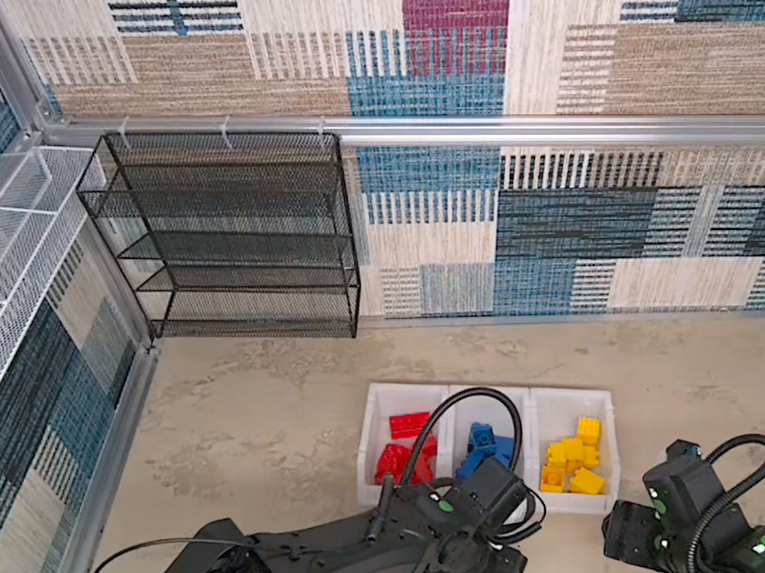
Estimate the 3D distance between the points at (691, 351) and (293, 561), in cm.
88.8
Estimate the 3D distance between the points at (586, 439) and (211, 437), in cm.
57.9
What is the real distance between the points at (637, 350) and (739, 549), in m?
0.62
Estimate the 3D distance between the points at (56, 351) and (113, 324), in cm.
18.3
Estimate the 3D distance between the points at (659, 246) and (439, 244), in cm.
37.4
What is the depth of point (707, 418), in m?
1.12
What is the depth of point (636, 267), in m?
1.19
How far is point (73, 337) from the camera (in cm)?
104.3
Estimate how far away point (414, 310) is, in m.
1.25
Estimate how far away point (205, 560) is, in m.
0.49
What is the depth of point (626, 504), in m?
0.77
